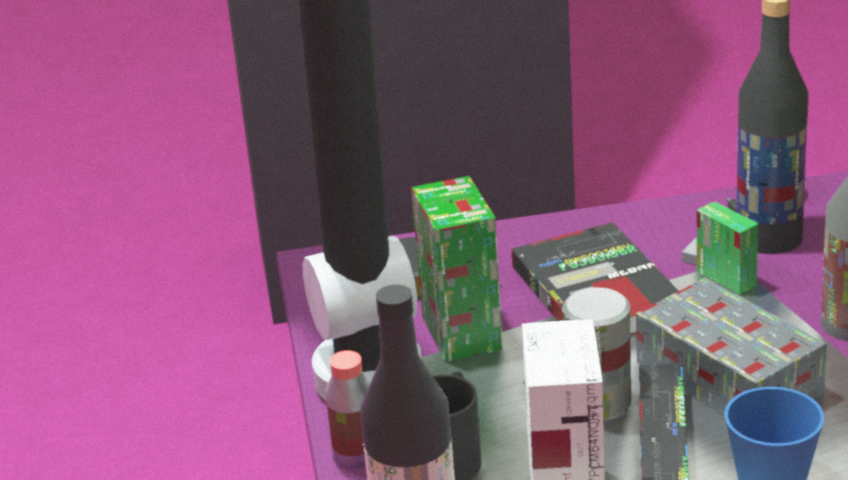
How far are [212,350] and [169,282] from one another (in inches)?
10.64

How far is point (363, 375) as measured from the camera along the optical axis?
1.799 metres

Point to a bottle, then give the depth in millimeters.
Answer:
[773, 137], 2040 millimeters

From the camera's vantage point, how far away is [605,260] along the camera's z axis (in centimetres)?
208.2

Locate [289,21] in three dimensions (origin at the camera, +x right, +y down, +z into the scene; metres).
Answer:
(-0.231, -0.376, 3.201)

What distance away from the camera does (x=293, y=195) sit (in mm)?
3374

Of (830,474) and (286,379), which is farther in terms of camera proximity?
(286,379)

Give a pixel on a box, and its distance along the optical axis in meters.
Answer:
(563, 401), 1.645 meters

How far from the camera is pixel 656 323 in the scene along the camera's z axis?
1899mm

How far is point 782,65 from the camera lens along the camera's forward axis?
2.015 m

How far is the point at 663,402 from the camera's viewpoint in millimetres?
1828

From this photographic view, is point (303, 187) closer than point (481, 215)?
No

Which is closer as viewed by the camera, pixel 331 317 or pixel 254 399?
pixel 331 317

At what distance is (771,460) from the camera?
170.7 cm

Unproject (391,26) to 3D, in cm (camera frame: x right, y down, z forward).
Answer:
(-5.6, -37.1, 323.6)

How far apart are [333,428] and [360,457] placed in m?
0.040

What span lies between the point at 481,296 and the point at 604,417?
189mm

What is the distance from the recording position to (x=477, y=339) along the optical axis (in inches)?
77.61

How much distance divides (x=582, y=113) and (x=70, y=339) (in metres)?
1.294
